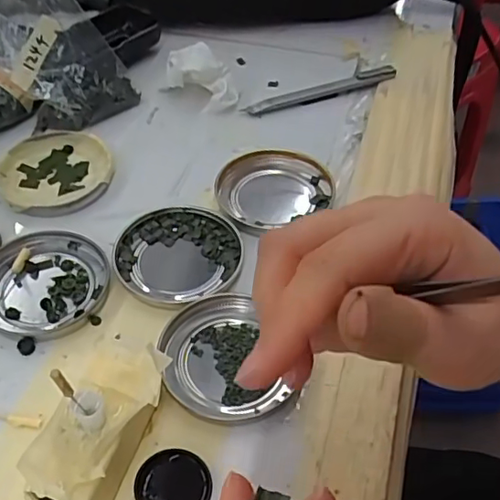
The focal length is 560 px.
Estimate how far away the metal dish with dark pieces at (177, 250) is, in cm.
35.2
